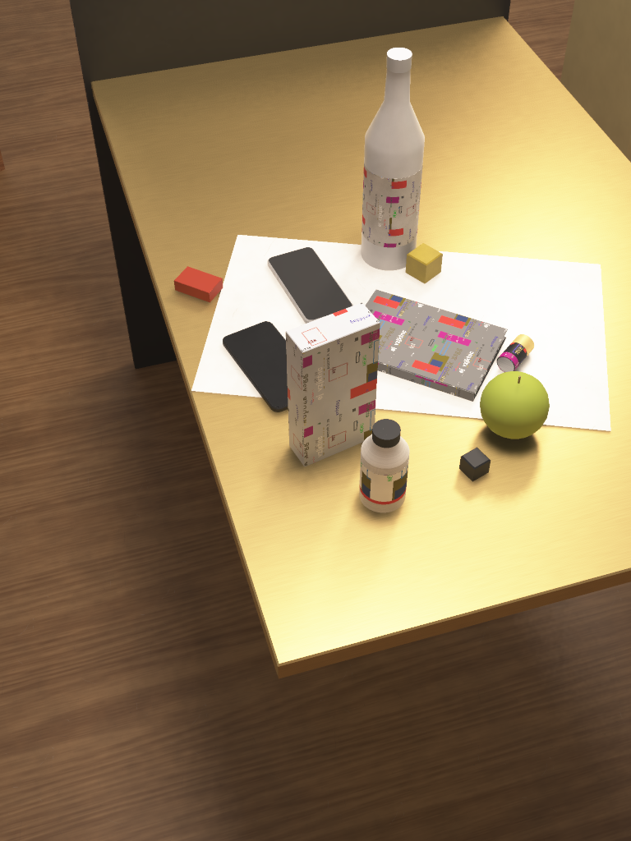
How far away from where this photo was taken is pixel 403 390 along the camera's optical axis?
134.3 centimetres

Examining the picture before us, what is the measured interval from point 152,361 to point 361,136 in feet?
2.654

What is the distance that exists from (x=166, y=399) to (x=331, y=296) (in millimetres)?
897

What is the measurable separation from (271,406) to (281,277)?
0.240 m

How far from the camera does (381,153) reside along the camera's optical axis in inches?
53.79

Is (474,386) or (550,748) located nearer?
(474,386)

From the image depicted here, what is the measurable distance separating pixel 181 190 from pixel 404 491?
66.5cm

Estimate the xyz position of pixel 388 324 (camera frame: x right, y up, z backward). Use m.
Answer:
(0.093, 0.123, -1.402)

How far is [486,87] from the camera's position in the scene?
1.822m

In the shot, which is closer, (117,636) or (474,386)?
(474,386)

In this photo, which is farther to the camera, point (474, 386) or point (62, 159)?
point (62, 159)

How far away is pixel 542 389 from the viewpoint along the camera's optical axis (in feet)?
4.116

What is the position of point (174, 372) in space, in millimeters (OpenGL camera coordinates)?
(-300, 102, -2329)

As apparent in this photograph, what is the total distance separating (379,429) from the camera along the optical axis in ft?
3.786

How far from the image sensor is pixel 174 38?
182.9 cm

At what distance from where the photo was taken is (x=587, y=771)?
1.722 metres

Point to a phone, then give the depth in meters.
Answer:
(308, 283), 1.468 meters

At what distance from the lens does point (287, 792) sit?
170.1cm
